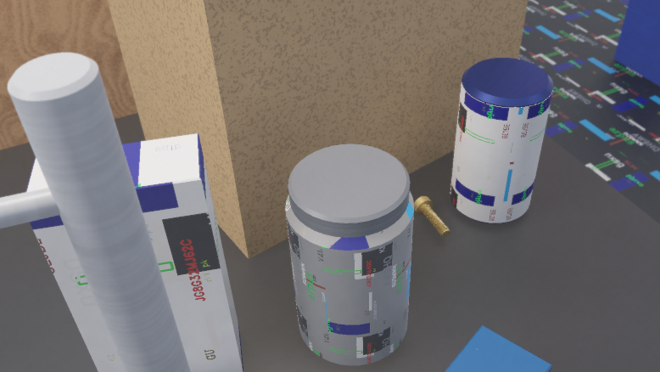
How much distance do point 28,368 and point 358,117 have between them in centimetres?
30.0

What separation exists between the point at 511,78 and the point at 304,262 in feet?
0.705

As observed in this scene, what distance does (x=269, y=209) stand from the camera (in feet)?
1.657

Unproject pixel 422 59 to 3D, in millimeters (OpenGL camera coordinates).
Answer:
(75, 101, -524)

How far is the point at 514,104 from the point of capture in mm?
460

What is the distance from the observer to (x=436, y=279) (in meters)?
0.496

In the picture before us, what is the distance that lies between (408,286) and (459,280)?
86 mm

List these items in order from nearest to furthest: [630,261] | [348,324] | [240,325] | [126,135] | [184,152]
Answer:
[184,152] → [348,324] → [240,325] → [630,261] → [126,135]

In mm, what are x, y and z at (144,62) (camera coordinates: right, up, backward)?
(-153, 102, -533)

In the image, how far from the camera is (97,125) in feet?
0.667

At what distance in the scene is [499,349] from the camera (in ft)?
1.288

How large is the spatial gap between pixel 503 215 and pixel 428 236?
0.062 meters

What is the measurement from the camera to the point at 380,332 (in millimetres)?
418

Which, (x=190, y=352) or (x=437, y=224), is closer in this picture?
(x=190, y=352)

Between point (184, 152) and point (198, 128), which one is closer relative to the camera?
point (184, 152)

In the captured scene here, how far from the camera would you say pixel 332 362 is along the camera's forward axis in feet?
1.433

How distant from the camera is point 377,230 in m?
0.363
